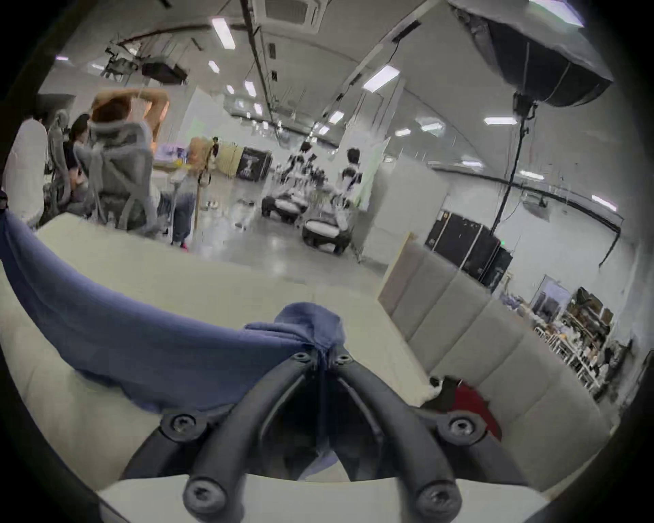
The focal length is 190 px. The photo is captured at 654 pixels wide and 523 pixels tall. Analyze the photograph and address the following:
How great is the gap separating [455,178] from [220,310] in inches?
325.80

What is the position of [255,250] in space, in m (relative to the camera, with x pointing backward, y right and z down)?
(-2.052, -0.786, -0.122)

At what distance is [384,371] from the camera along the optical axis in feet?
1.70

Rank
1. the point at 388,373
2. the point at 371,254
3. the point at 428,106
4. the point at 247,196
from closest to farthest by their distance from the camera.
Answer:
the point at 388,373, the point at 371,254, the point at 247,196, the point at 428,106

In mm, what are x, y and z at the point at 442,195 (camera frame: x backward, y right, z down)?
(-2591, 1825, -1049)

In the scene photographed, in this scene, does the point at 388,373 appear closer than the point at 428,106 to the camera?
Yes

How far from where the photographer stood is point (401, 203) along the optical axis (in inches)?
104.01

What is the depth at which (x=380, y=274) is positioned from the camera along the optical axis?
109.33 inches

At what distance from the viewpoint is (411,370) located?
548 mm

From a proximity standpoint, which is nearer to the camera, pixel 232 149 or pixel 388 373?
pixel 388 373

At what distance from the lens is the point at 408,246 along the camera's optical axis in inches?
32.74

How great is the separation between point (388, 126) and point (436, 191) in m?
3.53

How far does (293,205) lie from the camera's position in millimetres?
3353

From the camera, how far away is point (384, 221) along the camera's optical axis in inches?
108.31

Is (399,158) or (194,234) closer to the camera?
(194,234)

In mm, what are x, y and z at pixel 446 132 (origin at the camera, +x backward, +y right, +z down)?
(-5190, 4360, -4725)

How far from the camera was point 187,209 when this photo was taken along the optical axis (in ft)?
3.91

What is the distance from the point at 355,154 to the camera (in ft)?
7.91

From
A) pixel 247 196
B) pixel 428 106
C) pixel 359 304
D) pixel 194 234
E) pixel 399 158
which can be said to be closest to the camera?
pixel 359 304

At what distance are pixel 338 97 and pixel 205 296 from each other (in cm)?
711.6

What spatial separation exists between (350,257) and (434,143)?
623.5 centimetres

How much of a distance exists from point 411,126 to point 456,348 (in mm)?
7396

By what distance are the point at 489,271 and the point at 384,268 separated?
8.974 ft
